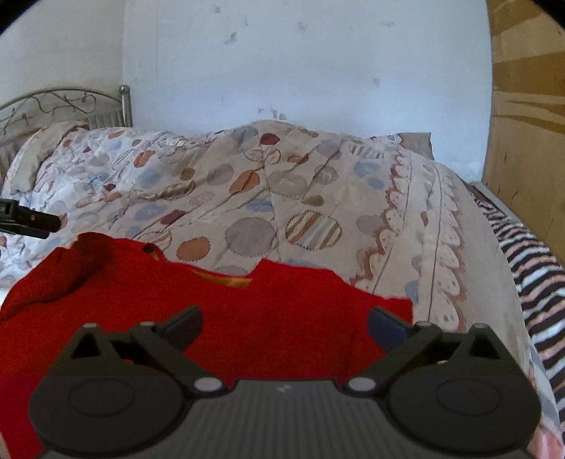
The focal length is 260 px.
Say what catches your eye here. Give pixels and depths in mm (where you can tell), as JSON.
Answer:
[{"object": "red garment", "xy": [247, 318], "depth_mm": 211}, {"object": "striped sheet", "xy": [537, 268]}, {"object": "white wall", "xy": [318, 71], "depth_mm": 1105}, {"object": "metal headboard", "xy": [53, 106]}, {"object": "bed", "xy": [353, 184], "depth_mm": 445}]

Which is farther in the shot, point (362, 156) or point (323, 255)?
point (362, 156)

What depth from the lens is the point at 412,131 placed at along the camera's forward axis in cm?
109.9

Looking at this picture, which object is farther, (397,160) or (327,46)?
(327,46)

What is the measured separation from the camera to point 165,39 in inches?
47.17

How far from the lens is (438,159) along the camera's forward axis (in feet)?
3.663

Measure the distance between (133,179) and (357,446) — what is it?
63.6 centimetres

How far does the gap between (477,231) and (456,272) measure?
0.142 m

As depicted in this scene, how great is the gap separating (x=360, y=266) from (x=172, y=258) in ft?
0.776

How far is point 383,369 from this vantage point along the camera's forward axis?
0.203ft

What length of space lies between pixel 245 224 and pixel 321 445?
1.126 ft

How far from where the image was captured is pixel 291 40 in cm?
105.3

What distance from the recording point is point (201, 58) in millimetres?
1224

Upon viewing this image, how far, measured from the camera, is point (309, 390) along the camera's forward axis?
0.174 feet

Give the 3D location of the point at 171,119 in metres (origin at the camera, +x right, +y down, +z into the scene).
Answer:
(-0.765, -0.842, 1.493)

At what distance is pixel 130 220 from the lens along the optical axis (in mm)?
416

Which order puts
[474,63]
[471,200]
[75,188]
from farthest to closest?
[474,63] > [75,188] > [471,200]

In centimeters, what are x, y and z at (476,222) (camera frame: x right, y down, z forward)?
(33.3, -3.9, 36.6)
